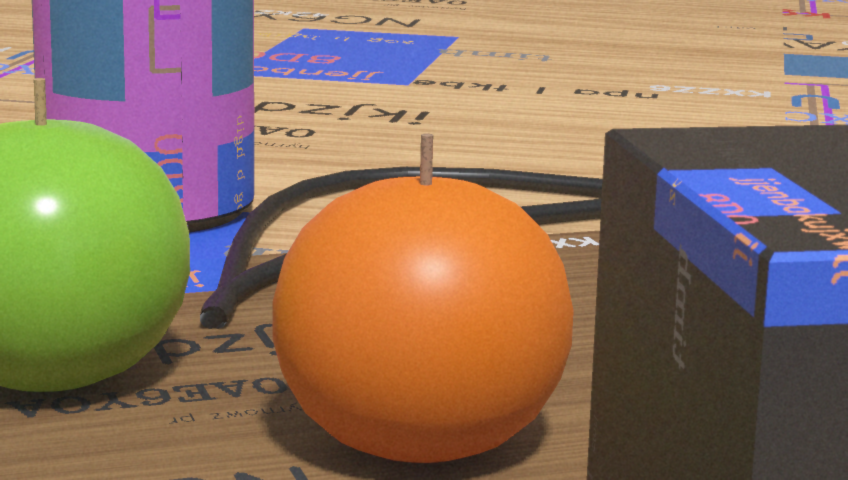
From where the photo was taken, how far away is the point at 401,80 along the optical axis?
0.77 metres

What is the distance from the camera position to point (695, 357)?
207mm

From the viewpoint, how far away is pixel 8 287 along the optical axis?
1.211 feet

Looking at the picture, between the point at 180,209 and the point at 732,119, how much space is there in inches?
14.04

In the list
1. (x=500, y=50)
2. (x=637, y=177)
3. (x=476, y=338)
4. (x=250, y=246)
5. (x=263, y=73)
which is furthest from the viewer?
(x=500, y=50)

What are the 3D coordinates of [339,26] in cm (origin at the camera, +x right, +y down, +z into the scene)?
(-4.3, -10.8, 90.1)

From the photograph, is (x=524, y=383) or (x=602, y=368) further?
(x=524, y=383)

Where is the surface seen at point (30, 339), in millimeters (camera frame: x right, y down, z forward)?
(-83, 21, 374)

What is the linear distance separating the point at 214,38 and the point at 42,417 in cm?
16.3

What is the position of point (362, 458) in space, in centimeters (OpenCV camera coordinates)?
(-1.3, 4.5, 36.8)

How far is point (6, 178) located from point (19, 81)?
1.260ft

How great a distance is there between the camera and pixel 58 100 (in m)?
0.52

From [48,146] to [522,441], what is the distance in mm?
120

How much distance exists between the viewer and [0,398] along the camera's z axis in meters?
0.40

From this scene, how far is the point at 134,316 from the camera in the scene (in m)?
0.38

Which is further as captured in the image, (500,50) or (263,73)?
(500,50)

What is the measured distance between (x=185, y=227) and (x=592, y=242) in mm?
166

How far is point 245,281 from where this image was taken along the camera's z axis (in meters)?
0.47

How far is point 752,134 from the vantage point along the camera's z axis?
23.9 centimetres

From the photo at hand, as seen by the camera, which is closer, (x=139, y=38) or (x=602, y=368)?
(x=602, y=368)

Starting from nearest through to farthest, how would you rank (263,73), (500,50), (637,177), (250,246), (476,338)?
(637,177)
(476,338)
(250,246)
(263,73)
(500,50)

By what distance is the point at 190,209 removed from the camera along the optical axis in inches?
20.60

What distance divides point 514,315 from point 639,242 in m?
0.12
